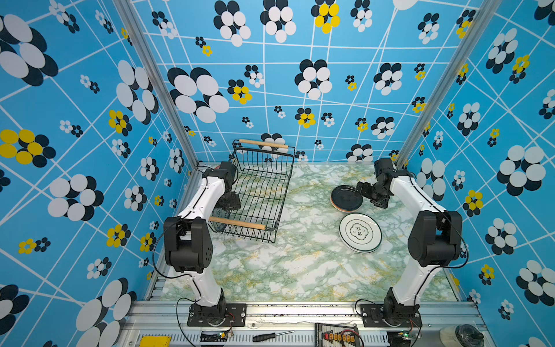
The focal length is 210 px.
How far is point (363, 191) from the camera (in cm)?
85.7
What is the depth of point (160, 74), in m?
0.873
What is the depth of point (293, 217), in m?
1.007
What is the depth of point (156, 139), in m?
0.910
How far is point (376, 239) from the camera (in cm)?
90.3
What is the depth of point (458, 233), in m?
0.499
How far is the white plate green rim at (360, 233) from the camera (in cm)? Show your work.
Opposite edges: (339, 233), (381, 233)
Real size ≈ 18.3 cm
Size in the image = 381 - 339 = 42 px
Distance = focal length * real size / size in the image = 210 * 18.3 / 42 = 91.5 cm
